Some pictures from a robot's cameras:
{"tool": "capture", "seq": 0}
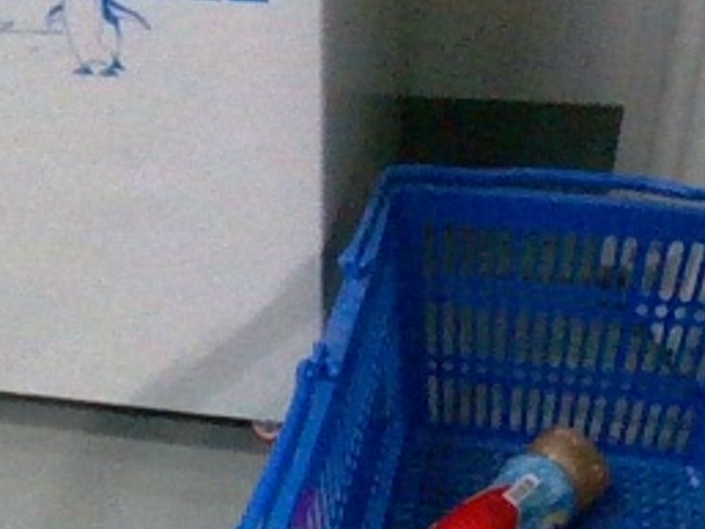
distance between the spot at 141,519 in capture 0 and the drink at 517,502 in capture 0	11.4 inches
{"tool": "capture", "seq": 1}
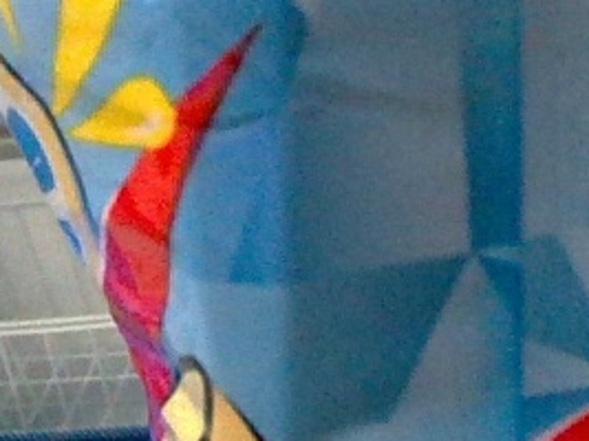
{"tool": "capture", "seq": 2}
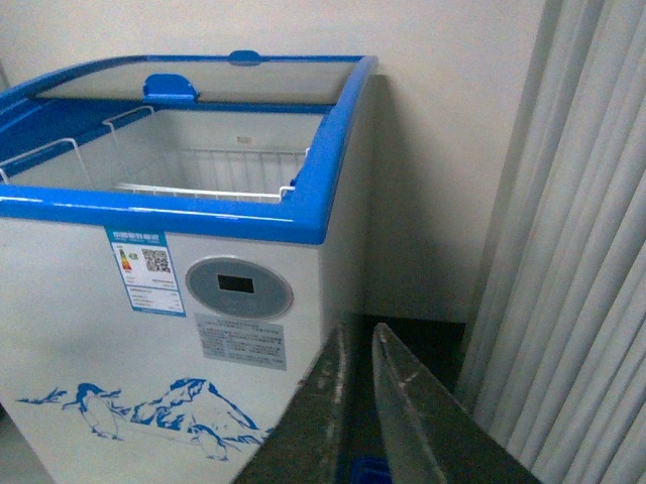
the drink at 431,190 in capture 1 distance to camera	2.2 inches
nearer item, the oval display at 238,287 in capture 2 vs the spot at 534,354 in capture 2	the oval display at 238,287 in capture 2
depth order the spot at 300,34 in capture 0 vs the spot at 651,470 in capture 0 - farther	the spot at 651,470 in capture 0
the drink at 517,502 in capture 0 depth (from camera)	30.9 inches
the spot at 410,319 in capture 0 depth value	34.3 inches
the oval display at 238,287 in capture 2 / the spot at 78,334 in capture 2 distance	9.6 inches
